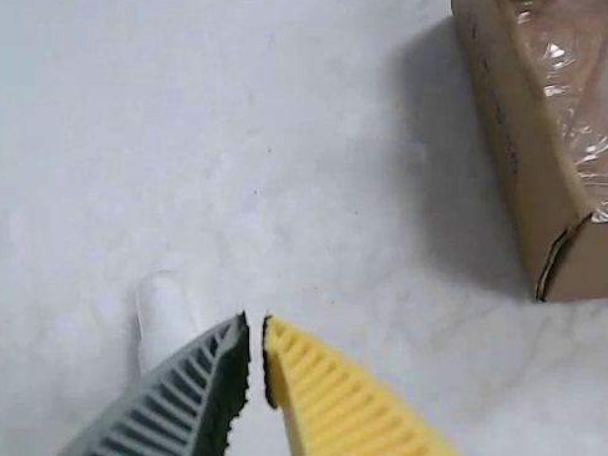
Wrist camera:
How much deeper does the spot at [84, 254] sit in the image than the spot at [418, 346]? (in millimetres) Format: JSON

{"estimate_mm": 34}

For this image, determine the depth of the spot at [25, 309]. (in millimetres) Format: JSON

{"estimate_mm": 202}

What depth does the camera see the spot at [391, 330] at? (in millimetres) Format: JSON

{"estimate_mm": 181}

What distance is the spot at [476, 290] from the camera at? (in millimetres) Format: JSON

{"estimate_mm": 185}

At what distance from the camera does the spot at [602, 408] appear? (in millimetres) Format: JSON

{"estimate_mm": 162}

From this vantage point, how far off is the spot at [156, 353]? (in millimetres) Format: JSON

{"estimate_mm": 183}

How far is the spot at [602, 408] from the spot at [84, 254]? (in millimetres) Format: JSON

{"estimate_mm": 179}

